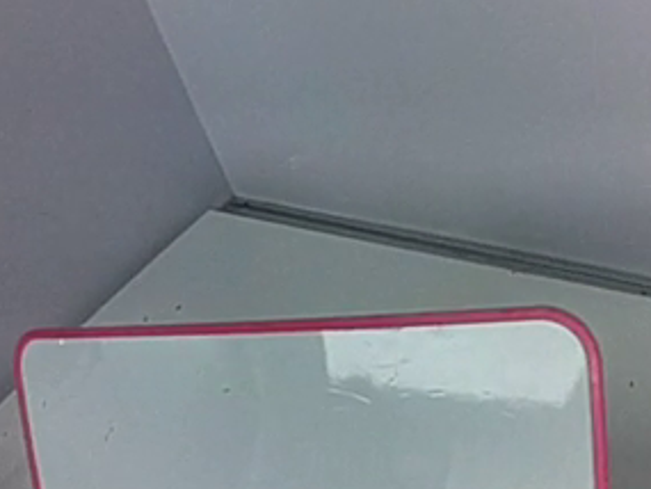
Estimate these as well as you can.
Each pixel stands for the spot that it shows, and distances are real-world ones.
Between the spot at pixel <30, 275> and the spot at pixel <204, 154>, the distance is 297 mm.
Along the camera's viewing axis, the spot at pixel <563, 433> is 325 mm out.
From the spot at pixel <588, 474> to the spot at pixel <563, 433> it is 22 mm.
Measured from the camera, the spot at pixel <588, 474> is 321 mm away.
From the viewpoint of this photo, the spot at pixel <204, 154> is 1070 mm away.
